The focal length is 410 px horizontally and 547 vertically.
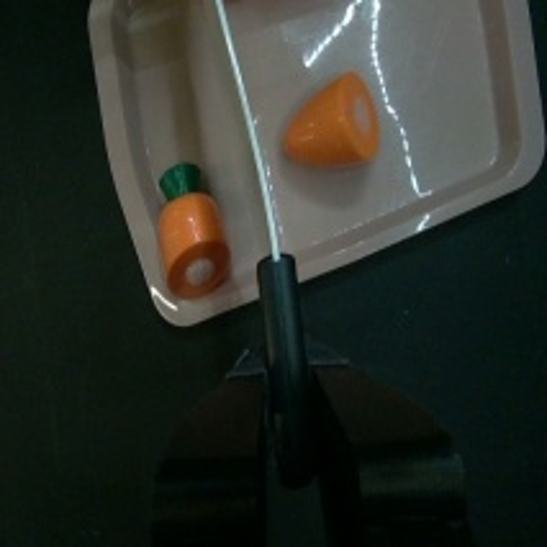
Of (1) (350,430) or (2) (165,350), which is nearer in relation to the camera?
(1) (350,430)

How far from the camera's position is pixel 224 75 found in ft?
0.73

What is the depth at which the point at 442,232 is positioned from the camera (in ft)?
0.71

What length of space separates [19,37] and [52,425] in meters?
0.17

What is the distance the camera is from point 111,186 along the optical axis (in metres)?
0.22

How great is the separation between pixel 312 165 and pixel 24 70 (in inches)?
6.67

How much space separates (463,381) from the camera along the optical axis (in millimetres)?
212

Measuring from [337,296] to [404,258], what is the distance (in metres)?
0.04

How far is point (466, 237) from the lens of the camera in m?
0.21

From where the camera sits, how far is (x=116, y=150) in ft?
0.71

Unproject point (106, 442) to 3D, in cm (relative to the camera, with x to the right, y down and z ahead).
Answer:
(-9.1, 6.9, 21.7)

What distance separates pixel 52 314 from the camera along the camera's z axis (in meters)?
0.22

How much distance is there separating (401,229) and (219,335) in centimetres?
10.5

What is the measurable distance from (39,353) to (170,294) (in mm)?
81

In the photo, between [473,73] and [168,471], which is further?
[473,73]

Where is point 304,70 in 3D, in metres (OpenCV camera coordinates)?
(0.017, -0.082, 0.220)

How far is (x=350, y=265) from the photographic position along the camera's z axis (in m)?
0.22

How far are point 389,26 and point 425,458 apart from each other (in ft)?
0.65

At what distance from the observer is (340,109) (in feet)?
0.65

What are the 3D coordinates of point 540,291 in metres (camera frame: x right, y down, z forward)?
(0.141, 0.007, 0.212)

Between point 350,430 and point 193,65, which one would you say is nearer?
point 350,430
